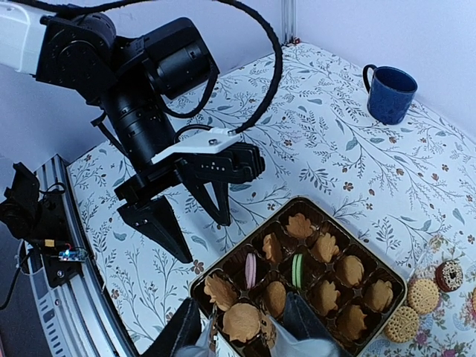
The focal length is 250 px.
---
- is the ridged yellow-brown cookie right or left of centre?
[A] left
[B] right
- [B] right
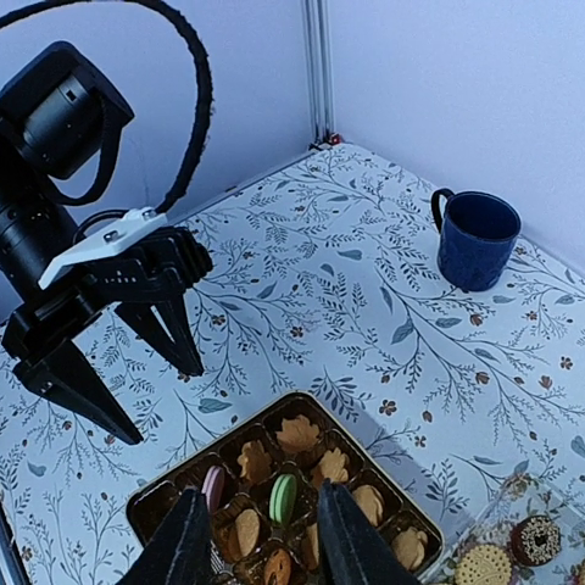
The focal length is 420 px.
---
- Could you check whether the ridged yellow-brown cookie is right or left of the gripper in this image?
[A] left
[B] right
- [B] right
